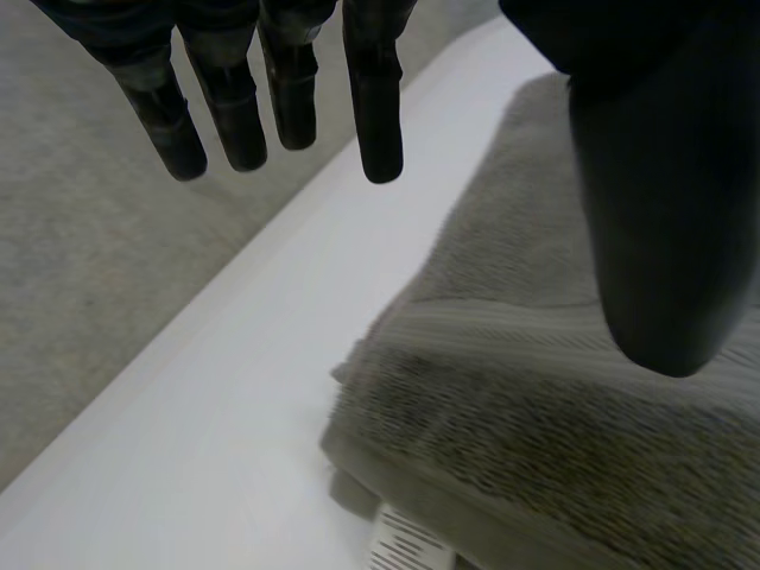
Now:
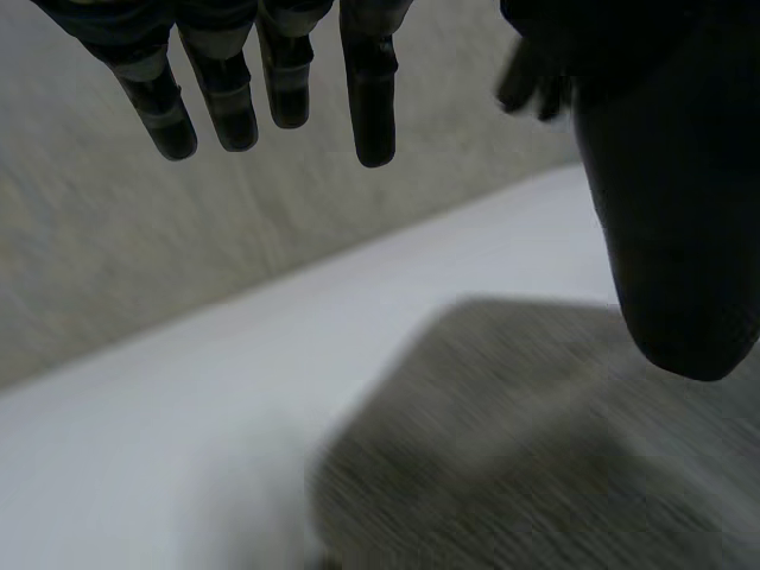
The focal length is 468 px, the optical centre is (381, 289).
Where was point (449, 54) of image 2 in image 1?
out of view
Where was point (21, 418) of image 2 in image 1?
[61, 446]
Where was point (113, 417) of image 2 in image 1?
[138, 410]
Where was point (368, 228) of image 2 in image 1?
[288, 163]
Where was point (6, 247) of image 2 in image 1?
out of view
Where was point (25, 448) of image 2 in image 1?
[78, 463]
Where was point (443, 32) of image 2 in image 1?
out of view
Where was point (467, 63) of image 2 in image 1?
out of view
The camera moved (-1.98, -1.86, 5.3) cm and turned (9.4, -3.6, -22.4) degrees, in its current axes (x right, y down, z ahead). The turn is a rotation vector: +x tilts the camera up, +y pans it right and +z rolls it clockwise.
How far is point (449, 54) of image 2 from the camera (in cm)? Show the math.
In image 1: out of view, so can't triangulate
Depth ≈ 81.1 cm
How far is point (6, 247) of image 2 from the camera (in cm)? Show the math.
In image 1: out of view, so can't triangulate
Depth ≈ 56.2 cm
